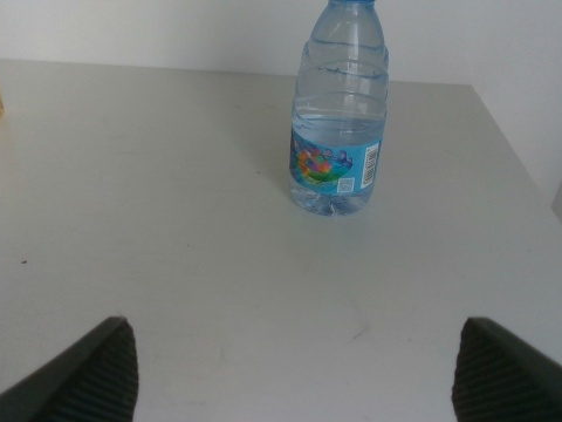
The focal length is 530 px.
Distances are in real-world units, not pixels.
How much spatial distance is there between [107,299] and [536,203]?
0.329m

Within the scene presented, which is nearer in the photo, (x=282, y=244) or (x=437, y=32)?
(x=282, y=244)

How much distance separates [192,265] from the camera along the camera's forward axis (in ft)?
1.124

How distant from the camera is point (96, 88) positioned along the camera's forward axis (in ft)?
1.842

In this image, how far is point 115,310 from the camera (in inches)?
12.13

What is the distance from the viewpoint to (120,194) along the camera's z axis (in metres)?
0.405

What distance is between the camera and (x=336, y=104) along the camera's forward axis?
34.5 cm

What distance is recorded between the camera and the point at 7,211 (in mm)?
380

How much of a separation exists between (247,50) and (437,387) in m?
0.443

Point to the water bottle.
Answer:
[340,117]

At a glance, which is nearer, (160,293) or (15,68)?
(160,293)

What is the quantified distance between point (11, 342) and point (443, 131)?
0.408 meters

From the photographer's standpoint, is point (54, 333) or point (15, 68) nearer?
point (54, 333)

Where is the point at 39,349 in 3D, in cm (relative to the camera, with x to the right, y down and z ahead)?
(-12.9, 7.4, 28.3)

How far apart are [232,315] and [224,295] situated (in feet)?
0.054

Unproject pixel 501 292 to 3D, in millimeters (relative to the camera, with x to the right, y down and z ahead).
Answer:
(139, 51, 338)

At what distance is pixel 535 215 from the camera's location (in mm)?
410

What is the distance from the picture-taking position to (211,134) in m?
0.492
